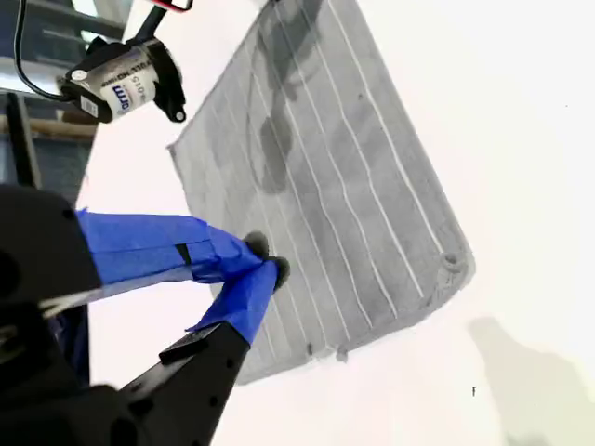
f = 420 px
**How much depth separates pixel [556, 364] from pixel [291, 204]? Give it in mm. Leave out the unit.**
163

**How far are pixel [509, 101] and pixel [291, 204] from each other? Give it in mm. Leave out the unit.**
195

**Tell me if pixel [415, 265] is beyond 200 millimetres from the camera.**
Yes

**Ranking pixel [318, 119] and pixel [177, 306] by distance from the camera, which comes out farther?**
pixel [177, 306]

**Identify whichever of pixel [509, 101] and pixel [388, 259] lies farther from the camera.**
pixel [388, 259]

